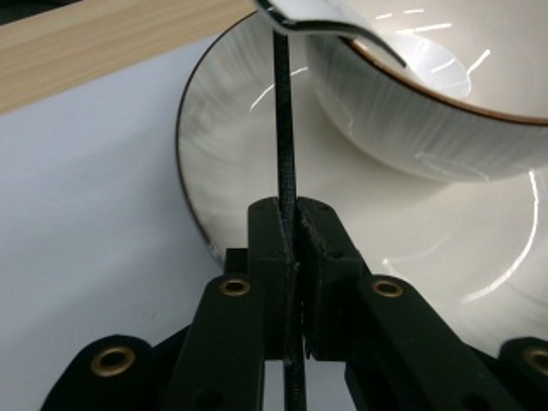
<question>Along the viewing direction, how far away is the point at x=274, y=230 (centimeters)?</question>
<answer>About 8.9 centimeters</answer>
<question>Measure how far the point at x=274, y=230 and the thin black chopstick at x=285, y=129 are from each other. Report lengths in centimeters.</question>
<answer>About 3.7 centimeters</answer>
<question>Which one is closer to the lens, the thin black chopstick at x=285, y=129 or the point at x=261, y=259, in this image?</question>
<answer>The point at x=261, y=259</answer>
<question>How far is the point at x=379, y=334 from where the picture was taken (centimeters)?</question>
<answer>About 6.2 centimeters</answer>
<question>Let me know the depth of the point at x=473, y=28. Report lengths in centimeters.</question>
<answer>About 16.5 centimeters</answer>
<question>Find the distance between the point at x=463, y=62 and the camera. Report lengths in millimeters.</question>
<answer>About 169 millimeters</answer>
